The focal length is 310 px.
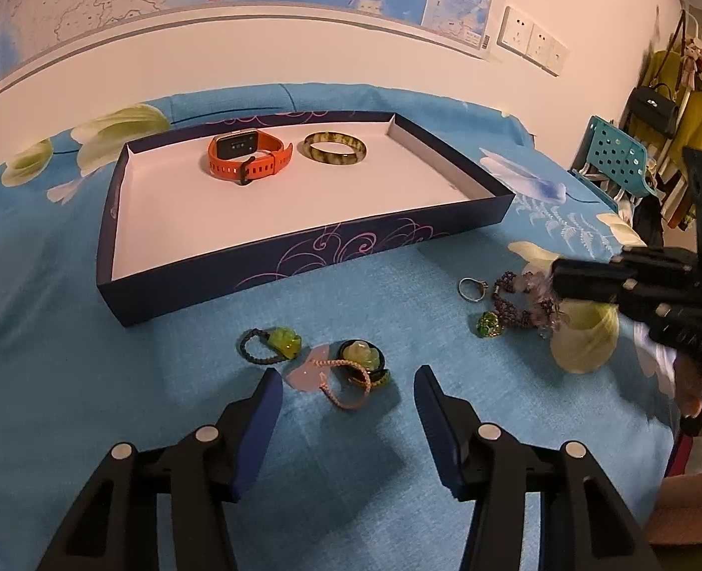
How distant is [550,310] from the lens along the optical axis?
16.8 centimetres

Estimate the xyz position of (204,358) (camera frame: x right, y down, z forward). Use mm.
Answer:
(-66, 33, 124)

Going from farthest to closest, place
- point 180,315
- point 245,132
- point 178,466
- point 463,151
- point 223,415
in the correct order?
point 463,151 → point 245,132 → point 180,315 → point 223,415 → point 178,466

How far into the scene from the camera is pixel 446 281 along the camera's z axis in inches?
7.32

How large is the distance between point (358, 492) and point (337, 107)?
39.8cm

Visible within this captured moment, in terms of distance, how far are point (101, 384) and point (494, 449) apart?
157 mm

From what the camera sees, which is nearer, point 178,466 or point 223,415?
point 178,466

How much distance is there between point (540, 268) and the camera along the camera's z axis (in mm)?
217

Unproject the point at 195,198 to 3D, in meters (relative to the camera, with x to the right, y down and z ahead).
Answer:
(-0.114, -0.064, 0.198)

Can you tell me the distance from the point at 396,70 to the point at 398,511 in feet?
1.59

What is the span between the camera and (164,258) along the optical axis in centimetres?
15.7

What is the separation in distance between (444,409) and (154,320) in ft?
0.45

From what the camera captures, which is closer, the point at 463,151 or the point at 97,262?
the point at 97,262

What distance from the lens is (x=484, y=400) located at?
0.440 feet

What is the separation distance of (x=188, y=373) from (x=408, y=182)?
23.2 cm

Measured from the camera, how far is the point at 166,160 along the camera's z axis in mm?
228

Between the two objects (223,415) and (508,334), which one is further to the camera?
(508,334)

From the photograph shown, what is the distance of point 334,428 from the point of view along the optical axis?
115 mm

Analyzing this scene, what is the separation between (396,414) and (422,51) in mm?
477

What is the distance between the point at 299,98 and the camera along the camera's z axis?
1.051 ft

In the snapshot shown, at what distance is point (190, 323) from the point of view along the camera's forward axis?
13.4cm

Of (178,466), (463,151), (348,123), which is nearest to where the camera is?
(178,466)

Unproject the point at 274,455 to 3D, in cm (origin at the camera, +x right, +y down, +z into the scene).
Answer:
(-3.0, 6.5, 10.3)
